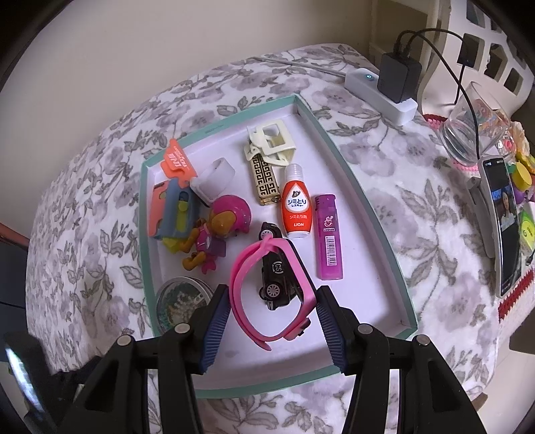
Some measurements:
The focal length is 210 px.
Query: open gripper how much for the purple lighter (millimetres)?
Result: 20 mm
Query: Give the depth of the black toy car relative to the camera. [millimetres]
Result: The camera is 153 mm from the black toy car.
